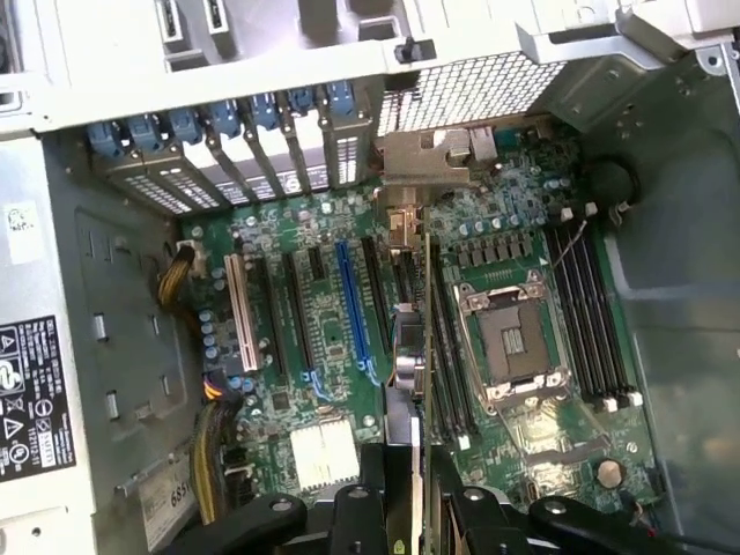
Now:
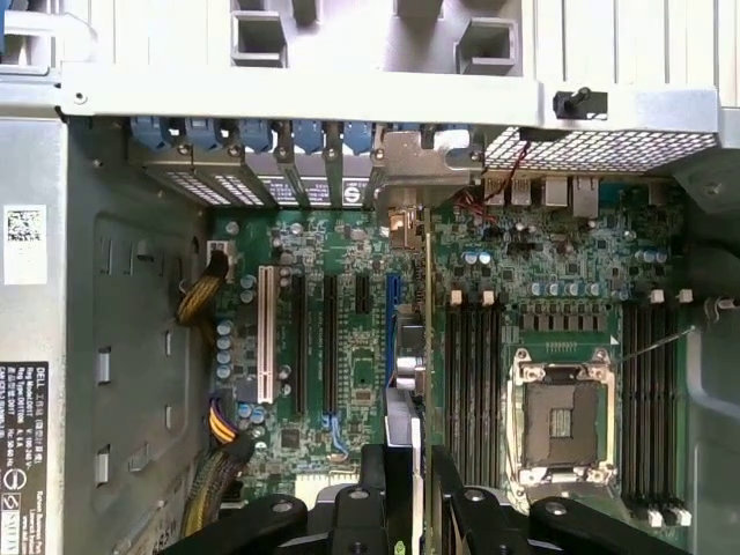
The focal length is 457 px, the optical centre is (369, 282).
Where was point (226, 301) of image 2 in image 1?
[203, 294]
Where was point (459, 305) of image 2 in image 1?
[402, 258]
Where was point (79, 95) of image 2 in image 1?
[46, 117]
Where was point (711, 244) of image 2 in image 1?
[601, 161]
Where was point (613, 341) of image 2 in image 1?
[542, 262]
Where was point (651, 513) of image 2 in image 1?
[606, 401]
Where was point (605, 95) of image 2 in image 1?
[431, 41]
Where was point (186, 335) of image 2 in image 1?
[172, 324]
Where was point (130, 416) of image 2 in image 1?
[129, 374]
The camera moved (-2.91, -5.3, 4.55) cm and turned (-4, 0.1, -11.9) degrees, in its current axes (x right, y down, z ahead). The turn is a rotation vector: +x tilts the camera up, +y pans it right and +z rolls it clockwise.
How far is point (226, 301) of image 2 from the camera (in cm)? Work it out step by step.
In image 1: (203, 294)
Lens distortion: small
Without the rotation = (203, 294) rotated by (4, -0.1, 11.9) degrees = (206, 228)
Shift in y = 228 - 301 = -73 px
Pixels from centre = 228 - 282 = -54 px
Depth = (focal length * move down - pixels from centre * move ahead) / shift = (457 * (-5.3) - (-54) * 4.55) / (-73) = (-2422.1 - (-245.7)) / (-73) = -2176.4 / (-73) = 29.8 cm
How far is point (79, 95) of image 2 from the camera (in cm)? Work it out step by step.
In image 1: (46, 117)
Lens distortion: small
Without the rotation = (46, 117) rotated by (4, -0.1, 11.9) degrees = (80, 14)
Shift in y = 14 - 95 = -81 px
Pixels from centre = 14 - 282 = -268 px
Depth = (focal length * move down - pixels from centre * move ahead) / shift = (457 * (-5.3) - (-268) * 4.55) / (-81) = (-2422.1 - (-1219.4)) / (-81) = -1202.7 / (-81) = 14.8 cm
